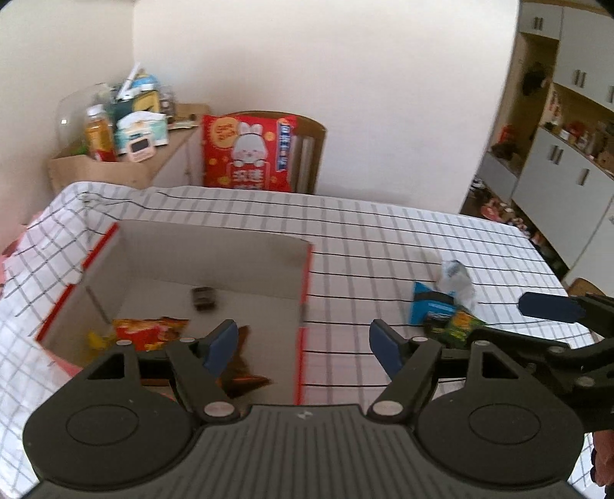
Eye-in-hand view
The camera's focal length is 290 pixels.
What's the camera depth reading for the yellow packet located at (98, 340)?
Roughly 26.4cm from the viewpoint.
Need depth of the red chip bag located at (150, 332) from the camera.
Roughly 26.8cm.
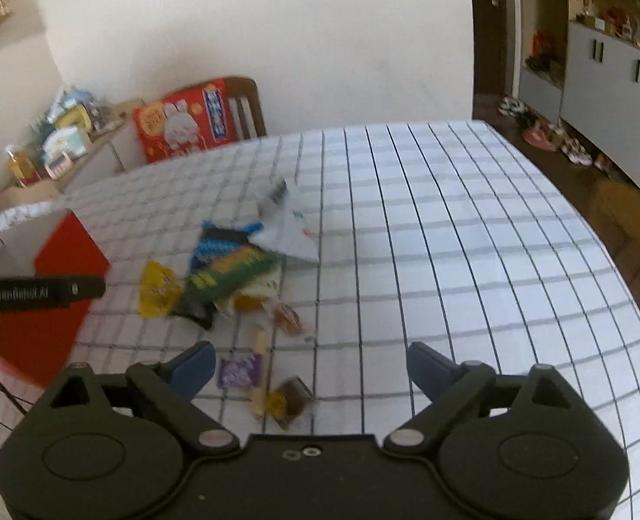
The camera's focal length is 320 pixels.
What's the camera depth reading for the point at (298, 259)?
Roughly 33.6cm from the viewpoint.
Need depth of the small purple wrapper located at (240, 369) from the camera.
Roughly 25.4cm.
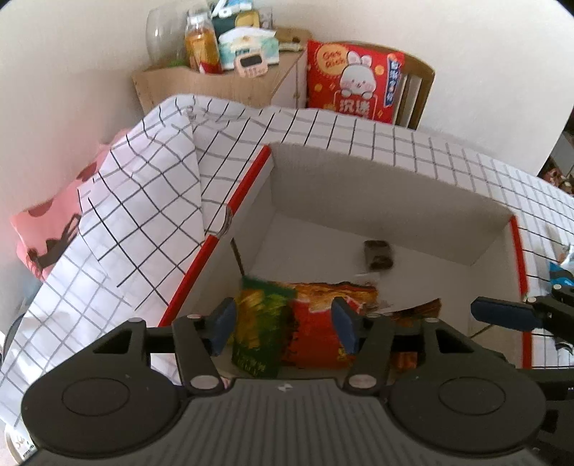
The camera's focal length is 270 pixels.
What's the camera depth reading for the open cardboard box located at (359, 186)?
Roughly 26.4cm from the viewpoint.
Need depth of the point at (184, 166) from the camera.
Roughly 37.2cm.
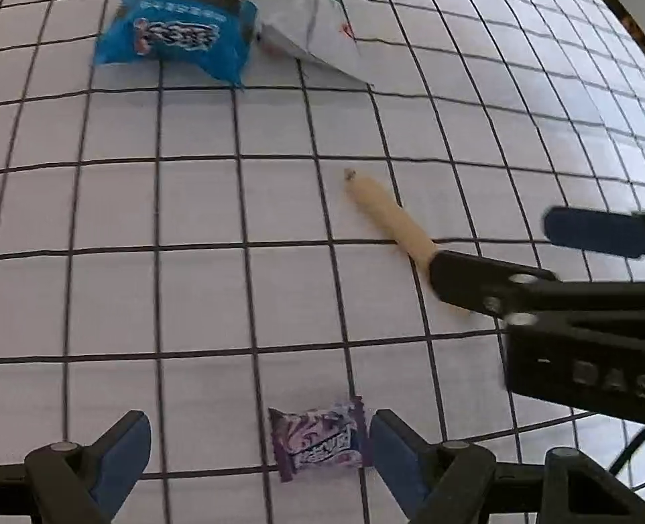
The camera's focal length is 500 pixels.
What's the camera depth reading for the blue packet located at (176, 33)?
Roughly 21.3cm from the viewpoint.
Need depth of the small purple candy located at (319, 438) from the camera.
Roughly 18.0cm.
